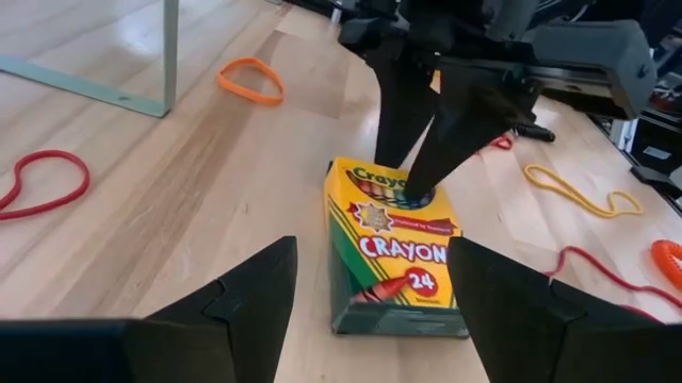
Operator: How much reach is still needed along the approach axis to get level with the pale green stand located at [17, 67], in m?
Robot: 0.13
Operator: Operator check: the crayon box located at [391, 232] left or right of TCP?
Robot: right
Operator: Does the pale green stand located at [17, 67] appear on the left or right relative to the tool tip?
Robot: left
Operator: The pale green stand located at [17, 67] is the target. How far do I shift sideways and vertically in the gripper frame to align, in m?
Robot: 0.22 to the left; 0.06 up
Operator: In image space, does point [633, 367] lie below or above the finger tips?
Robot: below
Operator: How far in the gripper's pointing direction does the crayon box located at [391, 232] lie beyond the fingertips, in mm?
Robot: 63
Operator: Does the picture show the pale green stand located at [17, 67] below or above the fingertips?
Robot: above
